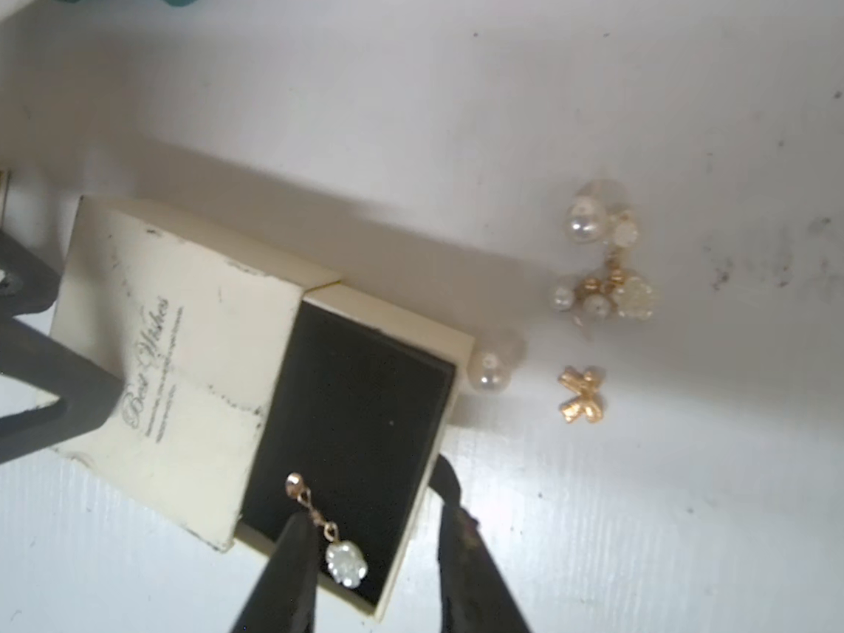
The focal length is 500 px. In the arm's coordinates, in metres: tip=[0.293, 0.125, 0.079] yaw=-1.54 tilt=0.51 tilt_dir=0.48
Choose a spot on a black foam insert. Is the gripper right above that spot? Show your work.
Black foam insert: at (360, 388)
Where the gripper would land: (395, 472)
Offset right in the image: about -0.009 m
Offset up in the image: about 0.019 m
Image right, in the arm's axes = (cos(yaw), sin(yaw)) = (cos(-1.54), sin(-1.54)) = (0.031, -1.000)
Image up, in the arm's axes = (-sin(yaw), cos(yaw)) = (1.000, 0.031)
Move = offset right * image right + offset up * image up = -0.009 * (0.031, -1.000) + 0.019 * (1.000, 0.031) = (0.019, 0.010) m
Target = tip + move = (0.293, 0.125) + (0.019, 0.010) = (0.312, 0.135) m
Length of the move = sqrt(0.019^2 + 0.010^2) = 0.021 m
Lined up (within 0.02 m)? 0.021 >= 0.02, so no
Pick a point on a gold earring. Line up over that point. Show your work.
Gold earring: at (345, 560)
Where the gripper would land: (395, 472)
Offset right in the image: about -0.014 m
Offset up in the image: about -0.025 m
Image right, in the arm's axes = (cos(yaw), sin(yaw)) = (cos(-1.54), sin(-1.54)) = (0.031, -1.000)
Image up, in the arm's axes = (-sin(yaw), cos(yaw)) = (1.000, 0.031)
Move = offset right * image right + offset up * image up = -0.014 * (0.031, -1.000) + (-0.025) * (1.000, 0.031) = (-0.025, 0.013) m
Target = tip + move = (0.293, 0.125) + (-0.025, 0.013) = (0.268, 0.138) m
Length of the move = sqrt((-0.025)^2 + 0.013^2) = 0.028 m
Already lined up (within 0.02 m)? 0.028 >= 0.02, so no
